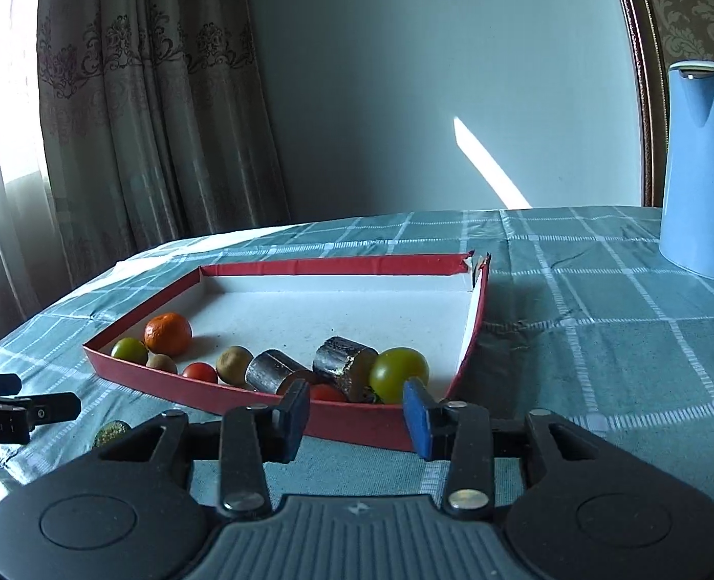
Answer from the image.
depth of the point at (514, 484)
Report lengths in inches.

6

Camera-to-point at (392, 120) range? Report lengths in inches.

43

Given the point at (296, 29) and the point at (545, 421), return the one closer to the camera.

point at (545, 421)

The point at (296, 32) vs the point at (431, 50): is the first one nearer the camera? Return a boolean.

false

